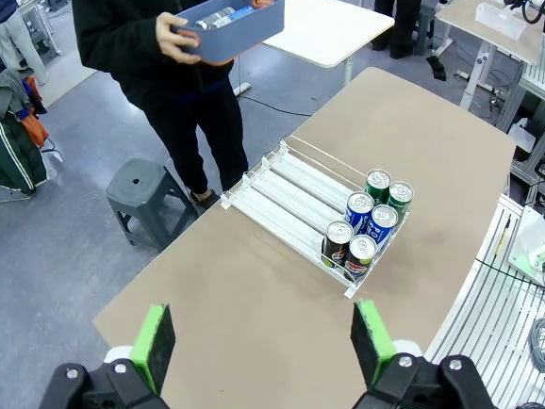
the point at <64, 6> depth from viewpoint: 174.7in
the point at <307, 329> depth from viewpoint: 25.4in
the point at <125, 311> depth from viewpoint: 26.7in
